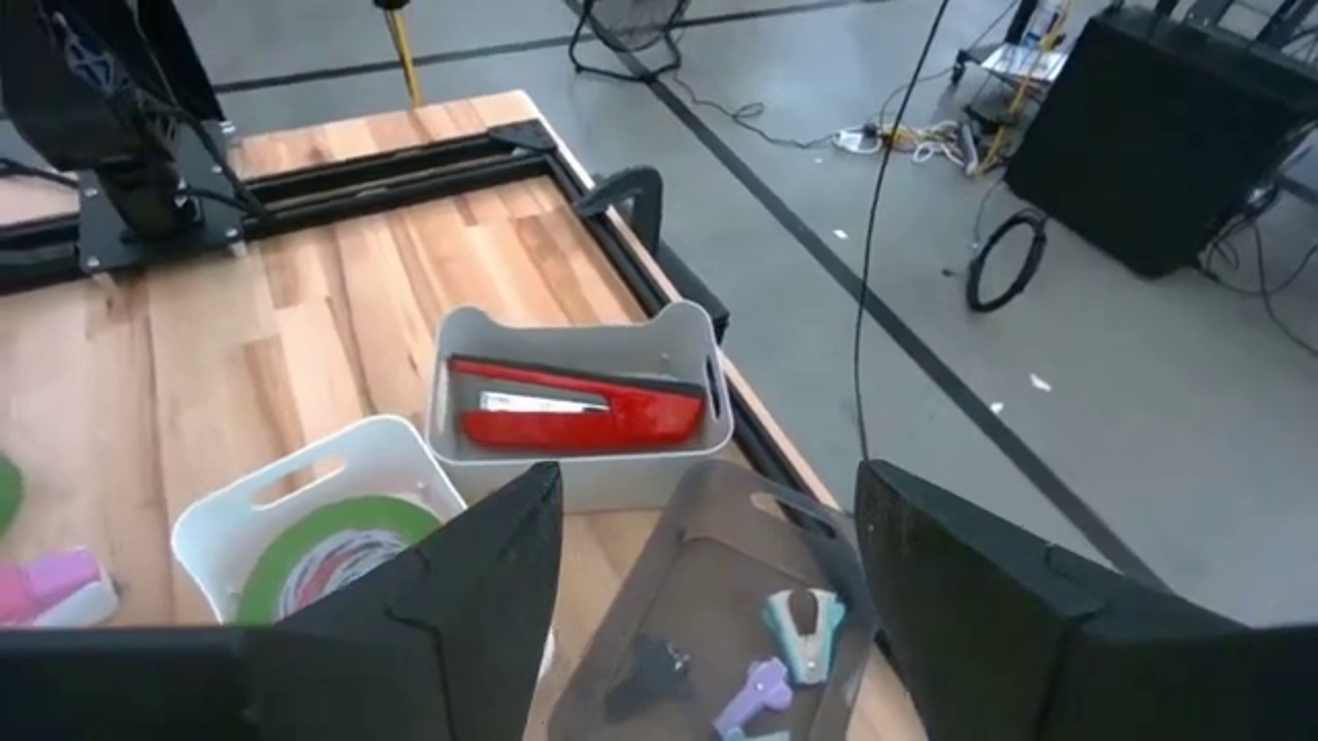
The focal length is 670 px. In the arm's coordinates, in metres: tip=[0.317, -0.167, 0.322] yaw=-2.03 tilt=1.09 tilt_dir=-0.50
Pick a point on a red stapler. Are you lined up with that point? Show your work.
Red stapler: at (575, 408)
Going straight down, the gripper lands: below the picture
Gap right in the picture ≈ -0.044 m
Gap up in the picture ≈ 0.243 m
Picture right, in the arm's axes = (cos(yaw), sin(yaw)) = (cos(-2.03), sin(-2.03)) = (-0.443, -0.896)
Picture up, in the arm's axes = (-sin(yaw), cos(yaw)) = (0.896, -0.443)
Move = gap right × picture right + gap up × picture up = -0.044 × (-0.443, -0.896) + 0.243 × (0.896, -0.443) = (0.237, -0.068) m
New position = tip + move = (0.317, -0.167) + (0.237, -0.068) = (0.554, -0.235) m
Length of the move = √(0.237² + (-0.068)²) = 0.247 m
Lined up (within 0.02 m)? 0.247 ≥ 0.02, so no
